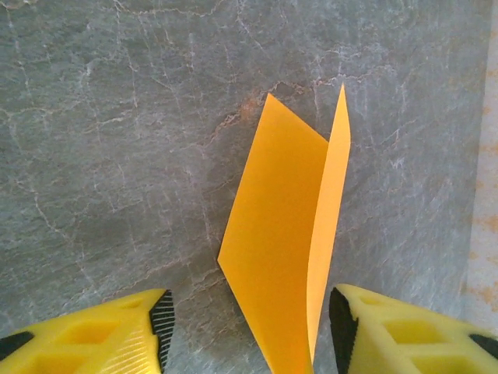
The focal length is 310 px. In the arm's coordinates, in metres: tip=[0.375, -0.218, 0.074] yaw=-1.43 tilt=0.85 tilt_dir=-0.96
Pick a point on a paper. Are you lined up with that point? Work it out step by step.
Paper: pixel (270, 204)
Spot straight below the gripper: (156, 257)
Offset right in the picture ≈ 0.058 m
Offset up in the picture ≈ 0.018 m
Picture right, in the arm's axes = (cos(yaw), sin(yaw)) = (cos(-1.43), sin(-1.43)) = (0.140, -0.990)
Picture up, in the arm's axes = (-sin(yaw), cos(yaw)) = (0.990, 0.140)
Move = offset right × picture right + offset up × picture up = 0.058 × (0.140, -0.990) + 0.018 × (0.990, 0.140) = (0.026, -0.055) m
Target = tip + move = (0.375, -0.218) + (0.026, -0.055) = (0.401, -0.273) m
Distance to move = √(0.026² + (-0.055)²) = 0.061 m
Lined up (within 0.02 m)? 0.061 ≥ 0.02, so no
